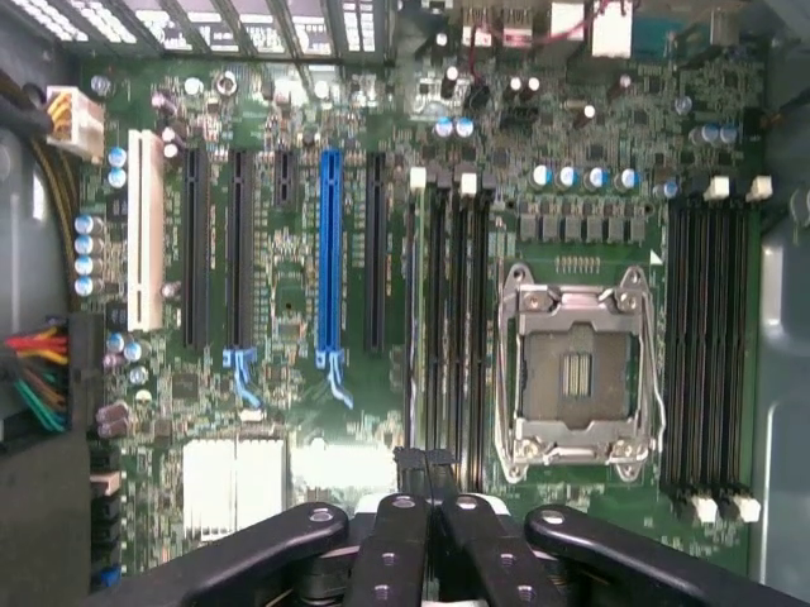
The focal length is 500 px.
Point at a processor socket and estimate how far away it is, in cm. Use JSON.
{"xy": [577, 395], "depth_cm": 23.4}
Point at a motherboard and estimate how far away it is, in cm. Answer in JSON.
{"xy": [479, 253], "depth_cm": 23.1}
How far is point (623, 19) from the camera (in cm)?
20.4
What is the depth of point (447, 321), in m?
0.232
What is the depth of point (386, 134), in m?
0.230
